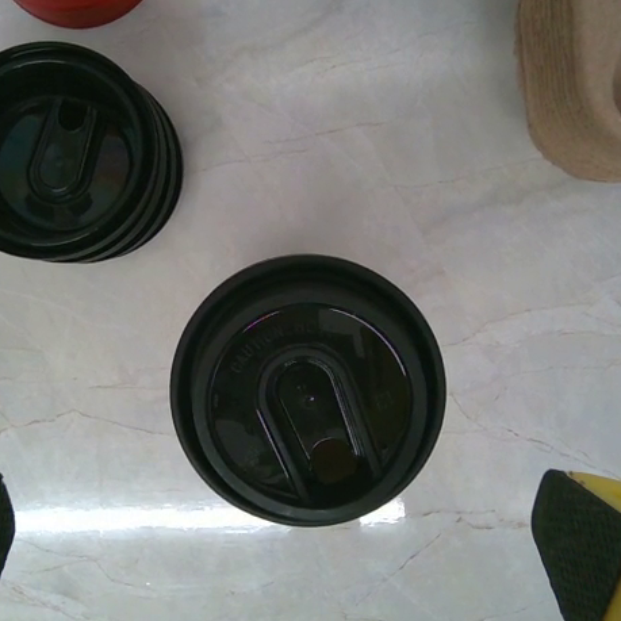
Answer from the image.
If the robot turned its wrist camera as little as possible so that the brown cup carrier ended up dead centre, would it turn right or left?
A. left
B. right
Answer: B
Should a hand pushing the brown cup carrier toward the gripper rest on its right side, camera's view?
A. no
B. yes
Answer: B
